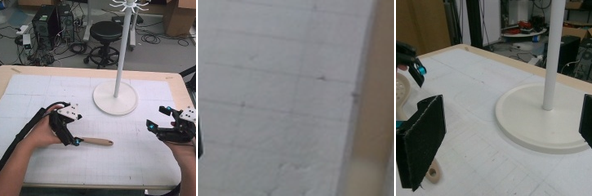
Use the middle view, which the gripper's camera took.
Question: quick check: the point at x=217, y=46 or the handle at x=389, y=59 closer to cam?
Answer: handle at x=389, y=59

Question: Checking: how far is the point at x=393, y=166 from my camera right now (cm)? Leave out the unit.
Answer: 16.3

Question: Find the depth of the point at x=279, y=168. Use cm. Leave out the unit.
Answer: 16.9

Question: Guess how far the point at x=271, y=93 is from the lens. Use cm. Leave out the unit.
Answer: 18.2

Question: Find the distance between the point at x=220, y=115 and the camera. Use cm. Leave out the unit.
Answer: 18.1

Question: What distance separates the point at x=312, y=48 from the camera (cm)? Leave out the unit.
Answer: 18.8

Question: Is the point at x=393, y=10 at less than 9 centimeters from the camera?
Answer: No.

